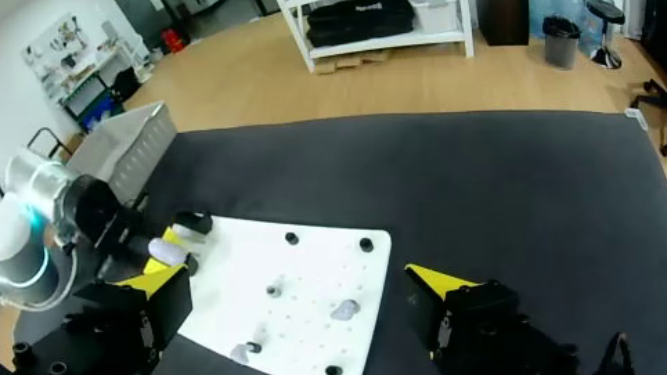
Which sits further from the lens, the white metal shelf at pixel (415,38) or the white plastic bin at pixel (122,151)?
The white metal shelf
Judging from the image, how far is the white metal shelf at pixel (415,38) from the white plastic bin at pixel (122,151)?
Roughly 170.3 cm
